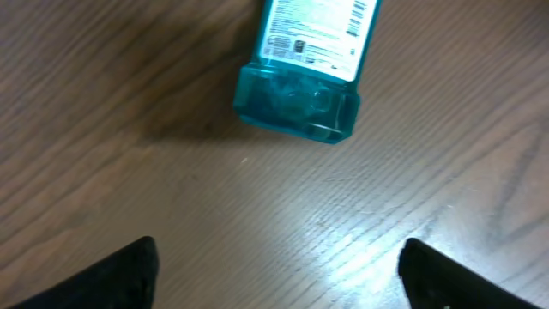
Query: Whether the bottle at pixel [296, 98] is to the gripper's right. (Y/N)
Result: Y
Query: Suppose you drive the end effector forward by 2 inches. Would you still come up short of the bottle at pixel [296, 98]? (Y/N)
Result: Y
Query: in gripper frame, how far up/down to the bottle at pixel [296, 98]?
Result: up by 1.2 inches
